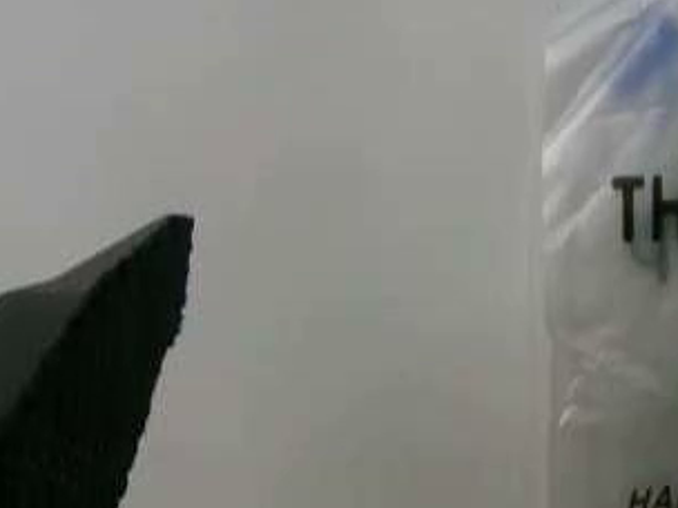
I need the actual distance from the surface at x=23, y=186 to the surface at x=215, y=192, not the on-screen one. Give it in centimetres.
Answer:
About 11.1 centimetres.
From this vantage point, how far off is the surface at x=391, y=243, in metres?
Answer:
About 0.436 metres.
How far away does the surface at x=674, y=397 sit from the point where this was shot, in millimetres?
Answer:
About 419 millimetres.
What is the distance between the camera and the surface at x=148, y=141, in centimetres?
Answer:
About 43.6 centimetres.
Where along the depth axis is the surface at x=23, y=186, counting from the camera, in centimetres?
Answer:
About 44.1 centimetres.
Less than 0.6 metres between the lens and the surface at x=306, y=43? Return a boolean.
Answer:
True
